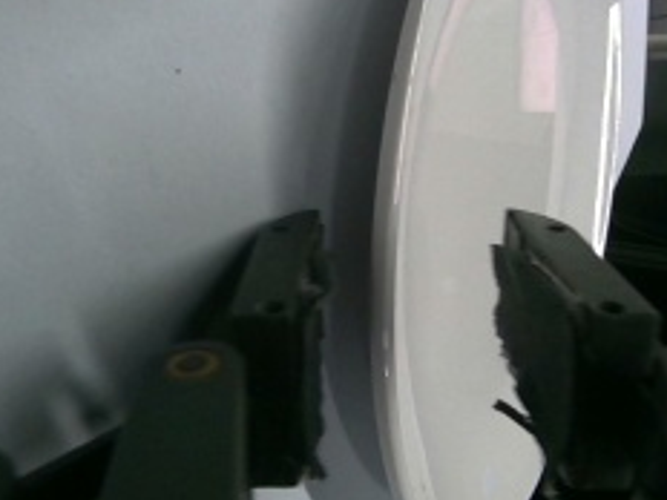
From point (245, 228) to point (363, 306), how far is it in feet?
0.160

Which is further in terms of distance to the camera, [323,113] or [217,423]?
[323,113]

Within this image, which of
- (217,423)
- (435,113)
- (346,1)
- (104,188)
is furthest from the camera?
(435,113)

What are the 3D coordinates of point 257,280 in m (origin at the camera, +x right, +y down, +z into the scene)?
(-0.010, 0.004, 0.080)

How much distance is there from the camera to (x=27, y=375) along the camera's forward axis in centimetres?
7.4

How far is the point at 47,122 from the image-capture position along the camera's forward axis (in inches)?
2.75

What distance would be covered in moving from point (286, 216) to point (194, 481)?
0.203 feet

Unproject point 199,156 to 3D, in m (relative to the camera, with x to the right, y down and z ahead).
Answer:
(-0.019, -0.013, 0.090)

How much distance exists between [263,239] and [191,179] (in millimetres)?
14

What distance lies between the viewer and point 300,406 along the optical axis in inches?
2.86

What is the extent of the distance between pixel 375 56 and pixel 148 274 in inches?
2.60

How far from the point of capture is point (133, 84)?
7.8cm

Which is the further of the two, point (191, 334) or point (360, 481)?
point (360, 481)

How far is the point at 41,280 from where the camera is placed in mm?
73

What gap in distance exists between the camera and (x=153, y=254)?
86 millimetres

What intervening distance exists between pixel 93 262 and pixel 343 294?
6.0 centimetres

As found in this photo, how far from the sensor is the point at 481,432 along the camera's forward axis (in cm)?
20.2

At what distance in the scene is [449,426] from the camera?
0.178 metres

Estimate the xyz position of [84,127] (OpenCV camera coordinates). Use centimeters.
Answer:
(-2.9, -1.4, 7.4)

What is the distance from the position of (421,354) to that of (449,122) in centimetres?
5.8

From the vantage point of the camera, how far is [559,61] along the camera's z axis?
0.222m

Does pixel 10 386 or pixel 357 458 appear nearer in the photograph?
pixel 10 386

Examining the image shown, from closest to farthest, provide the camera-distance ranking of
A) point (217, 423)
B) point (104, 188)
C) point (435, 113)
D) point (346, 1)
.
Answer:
point (217, 423) < point (104, 188) < point (346, 1) < point (435, 113)
